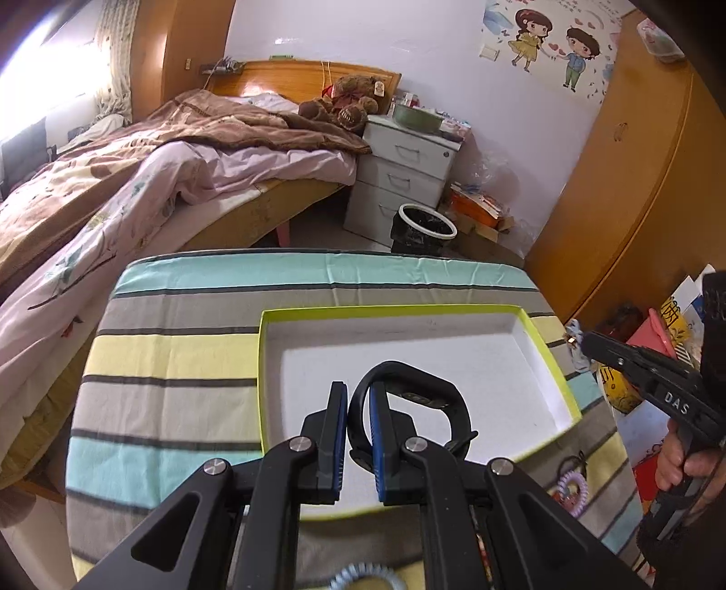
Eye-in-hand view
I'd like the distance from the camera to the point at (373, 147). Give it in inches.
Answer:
That's 39.6 inches.
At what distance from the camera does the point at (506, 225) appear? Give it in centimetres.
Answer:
It's about 127.8 centimetres away.
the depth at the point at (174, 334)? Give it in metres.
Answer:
That's 0.209 metres.
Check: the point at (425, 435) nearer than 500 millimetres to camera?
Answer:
Yes
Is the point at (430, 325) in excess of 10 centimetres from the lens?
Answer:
Yes
